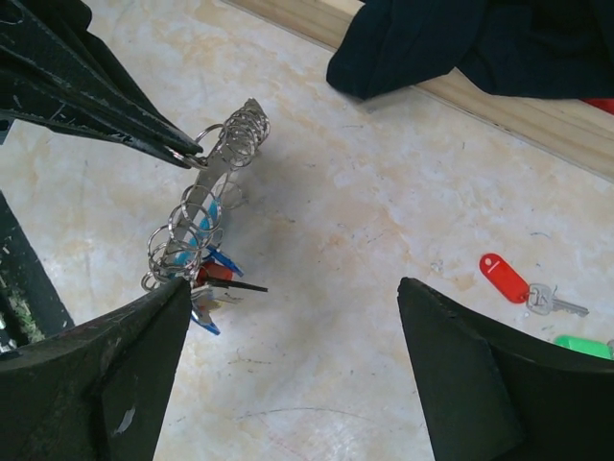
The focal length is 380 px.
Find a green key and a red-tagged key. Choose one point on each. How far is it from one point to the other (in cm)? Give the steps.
Green key: at (598, 346), depth ≈ 30.0 cm
Red-tagged key: at (495, 269), depth ≈ 31.6 cm
Difference in the image plane ≈ 9.7 cm
Depth difference = 31.6 - 30.0 = 1.6 cm
Total distance = √(difference in the image plane² + depth difference²) = √(9.7² + 1.6²) = 9.8 cm
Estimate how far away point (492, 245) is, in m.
0.323
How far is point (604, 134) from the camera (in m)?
0.303
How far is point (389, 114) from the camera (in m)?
0.350
